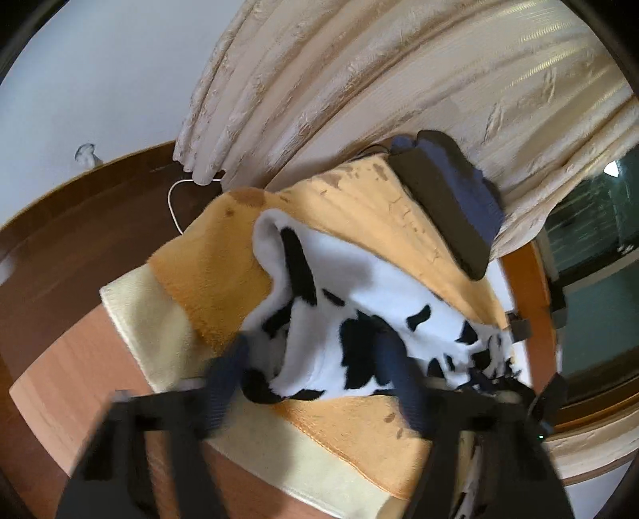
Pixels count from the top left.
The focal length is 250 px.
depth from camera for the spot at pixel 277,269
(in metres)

0.125 metres

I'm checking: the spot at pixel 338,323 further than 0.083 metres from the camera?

Yep

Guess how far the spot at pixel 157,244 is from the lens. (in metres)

0.705 metres

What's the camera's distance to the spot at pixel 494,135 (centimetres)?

37.5 centimetres

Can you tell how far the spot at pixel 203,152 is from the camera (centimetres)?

70.1 centimetres

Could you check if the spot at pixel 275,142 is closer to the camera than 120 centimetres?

Yep

